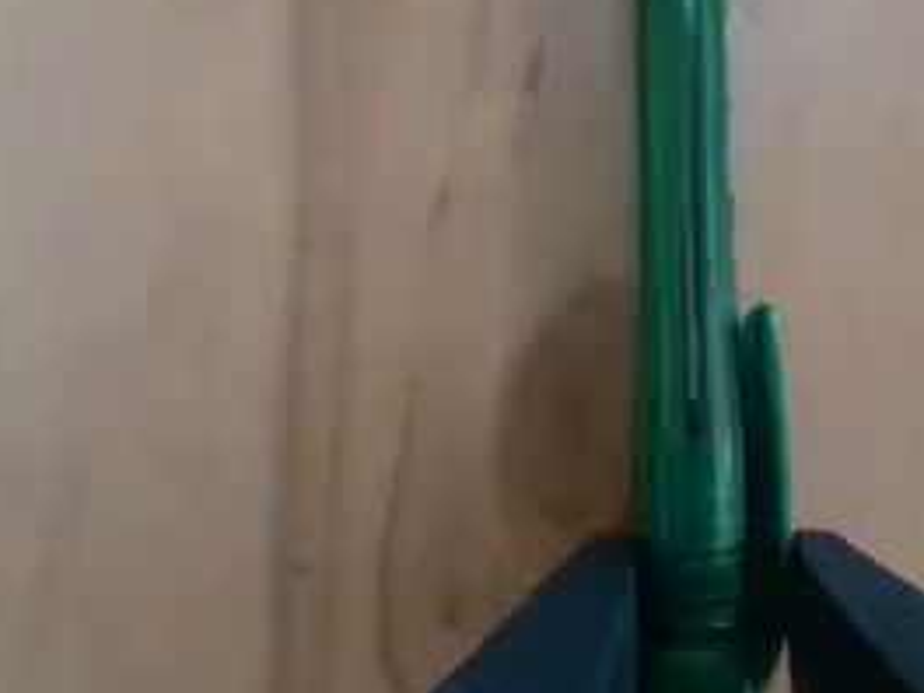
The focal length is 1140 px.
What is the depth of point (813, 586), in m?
0.094
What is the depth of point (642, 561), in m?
0.098
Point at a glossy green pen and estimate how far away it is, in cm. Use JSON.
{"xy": [687, 355], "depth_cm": 9.8}
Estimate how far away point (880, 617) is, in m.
0.086
